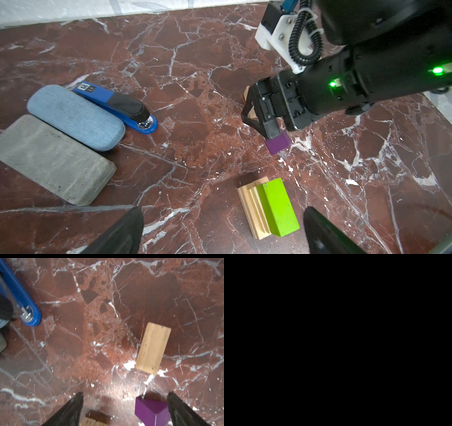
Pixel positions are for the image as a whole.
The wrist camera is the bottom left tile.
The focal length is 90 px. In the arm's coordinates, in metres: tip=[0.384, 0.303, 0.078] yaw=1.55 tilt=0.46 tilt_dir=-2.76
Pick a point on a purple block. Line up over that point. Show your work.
Purple block: pixel (151, 410)
Where the gripper would land: (130, 372)
Offset right in the picture ≈ 0.033 m
Offset up in the picture ≈ -0.043 m
Picture right, in the arm's axes = (cos(yaw), sin(yaw)) = (cos(1.55), sin(1.55)) = (0.021, 1.000)
Picture up, in the arm's axes = (-sin(yaw), cos(yaw)) = (-1.000, 0.021)
Move = offset right * picture right + offset up * picture up = 0.033 * (0.021, 1.000) + (-0.043) * (-1.000, 0.021) = (0.044, 0.032) m
Target = tip + move = (0.384, 0.303) + (0.044, 0.032) = (0.428, 0.335) m
Distance to move = sqrt(0.044^2 + 0.032^2) = 0.054 m
Lined up before the move (within 0.02 m)? 0.054 >= 0.02, so no
